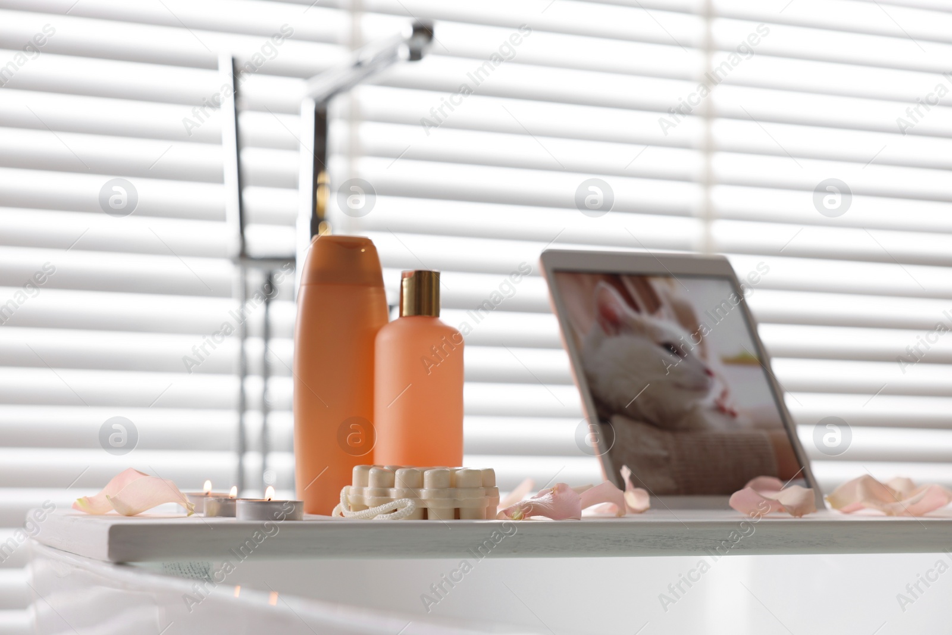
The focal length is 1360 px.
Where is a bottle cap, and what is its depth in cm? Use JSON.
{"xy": [342, 262], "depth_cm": 83.0}
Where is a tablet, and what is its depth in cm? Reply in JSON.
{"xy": [673, 373], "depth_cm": 100.5}
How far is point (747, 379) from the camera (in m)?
1.025
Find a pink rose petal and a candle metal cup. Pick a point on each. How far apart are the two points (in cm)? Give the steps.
Pink rose petal: pixel (147, 496), depth ≈ 75.6 cm
Candle metal cup: pixel (269, 510), depth ≈ 69.7 cm
Offset in the image plane ≈ 7.6 cm
Depth offset = 75.6 - 69.7 = 5.9 cm
Total distance = √(offset in the image plane² + depth offset²) = √(7.6² + 5.9²) = 9.6 cm
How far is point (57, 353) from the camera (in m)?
1.413
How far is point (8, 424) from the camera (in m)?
1.380
